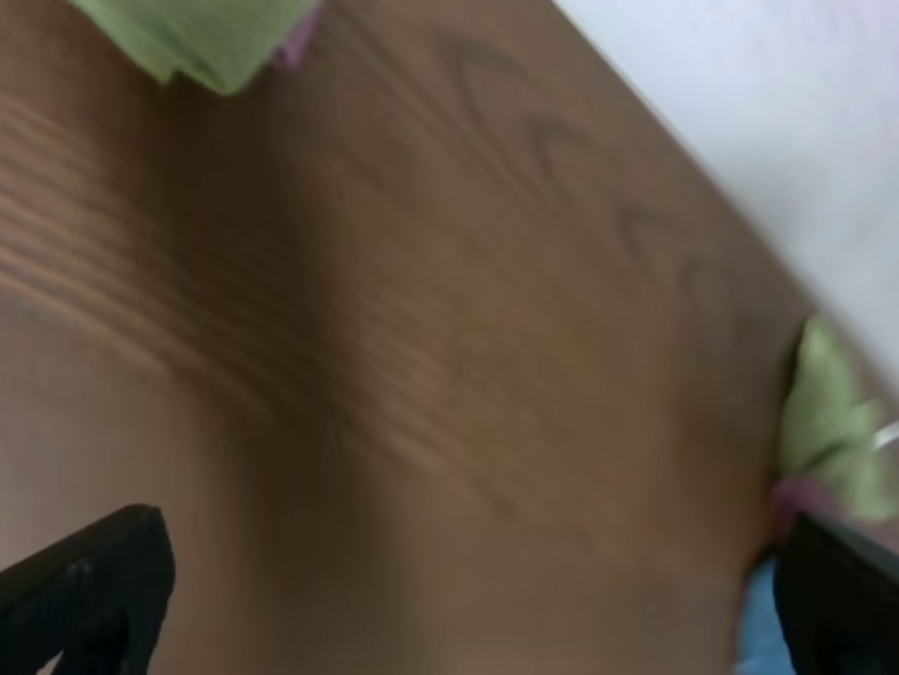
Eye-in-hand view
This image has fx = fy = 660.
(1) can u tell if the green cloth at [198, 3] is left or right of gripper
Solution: In the photo, the green cloth at [198, 3] is found to the left of the gripper.
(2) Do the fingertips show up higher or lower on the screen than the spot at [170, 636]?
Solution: In the camera image, the fingertips appear higher than the spot at [170, 636].
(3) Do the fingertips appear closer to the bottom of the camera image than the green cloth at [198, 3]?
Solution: Yes.
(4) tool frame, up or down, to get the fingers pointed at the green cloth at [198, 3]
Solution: In the gripper's frame, pointing straight at the green cloth at [198, 3] requires the gripper to move up.
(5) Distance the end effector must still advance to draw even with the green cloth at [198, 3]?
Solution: The remaining forward travel before the fingers are even with the green cloth at [198, 3] is 24.2 cm.
